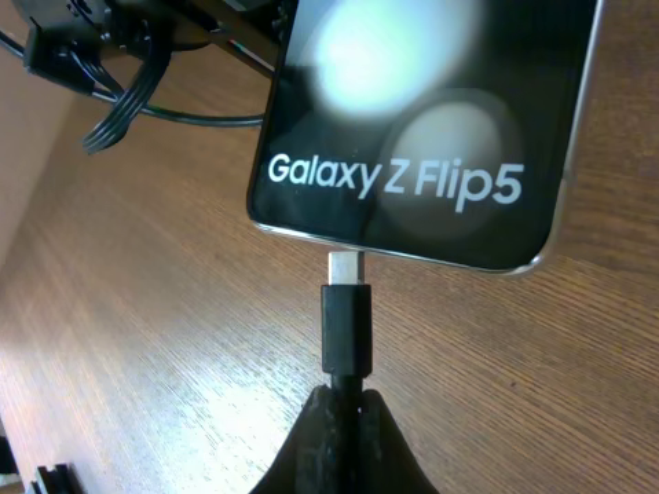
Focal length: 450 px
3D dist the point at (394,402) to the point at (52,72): 8.2 inches.
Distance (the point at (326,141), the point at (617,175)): 5.8 inches.
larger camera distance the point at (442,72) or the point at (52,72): The point at (52,72).
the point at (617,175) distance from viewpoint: 7.0 inches.
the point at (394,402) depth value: 8.4 inches.
